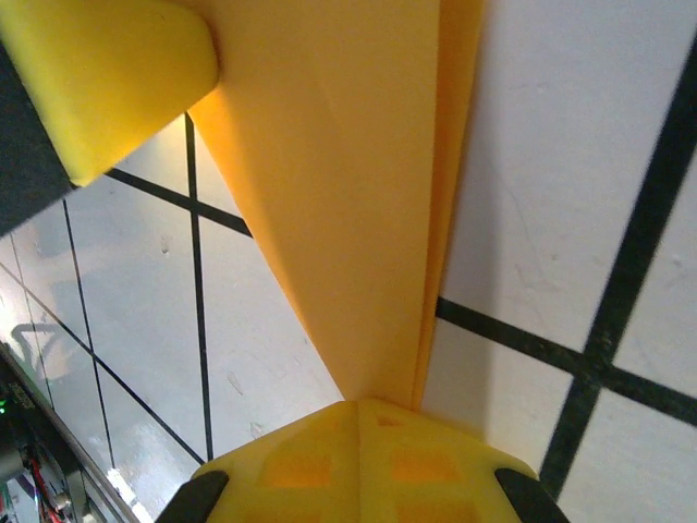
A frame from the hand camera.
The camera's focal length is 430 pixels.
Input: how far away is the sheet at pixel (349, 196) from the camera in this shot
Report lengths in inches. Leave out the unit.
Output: 3.1
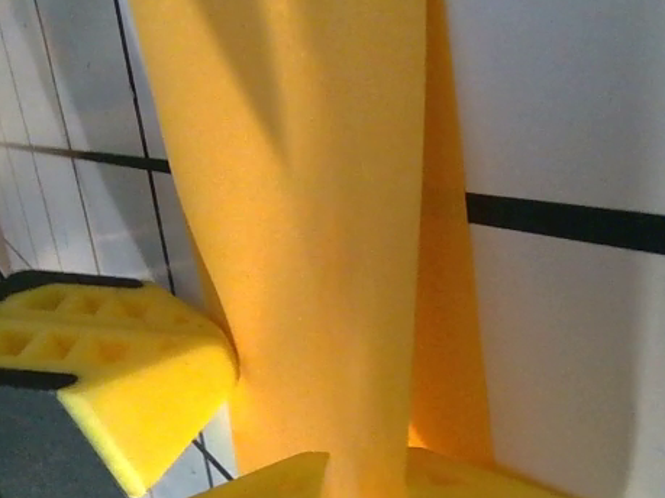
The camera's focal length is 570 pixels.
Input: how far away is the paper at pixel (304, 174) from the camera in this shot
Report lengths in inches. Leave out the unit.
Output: 3.9
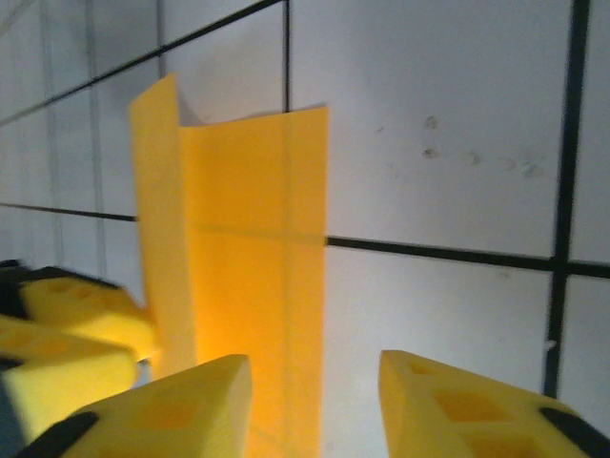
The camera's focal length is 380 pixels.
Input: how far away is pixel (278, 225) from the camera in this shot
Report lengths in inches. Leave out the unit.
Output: 6.6
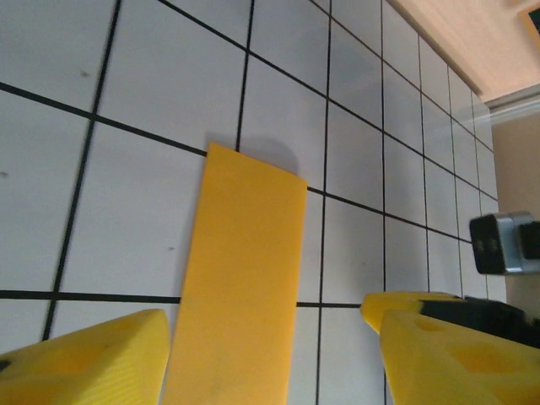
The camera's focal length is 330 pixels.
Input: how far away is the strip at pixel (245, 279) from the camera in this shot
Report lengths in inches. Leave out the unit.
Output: 9.6
